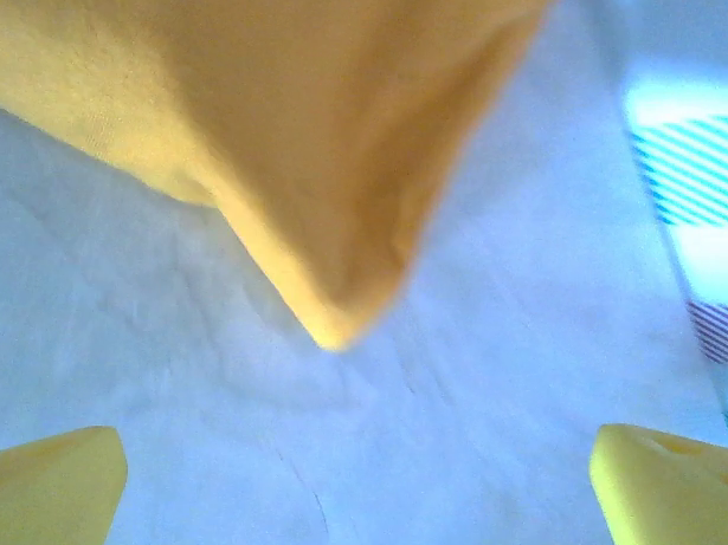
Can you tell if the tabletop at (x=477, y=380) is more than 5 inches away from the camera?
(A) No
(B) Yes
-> B
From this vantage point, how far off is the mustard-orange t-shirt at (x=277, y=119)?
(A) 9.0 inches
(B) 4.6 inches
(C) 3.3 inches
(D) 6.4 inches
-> B
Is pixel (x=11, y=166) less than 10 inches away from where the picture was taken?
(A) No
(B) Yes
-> B
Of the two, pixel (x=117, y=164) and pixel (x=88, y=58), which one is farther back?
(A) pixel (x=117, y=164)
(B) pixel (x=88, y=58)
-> A
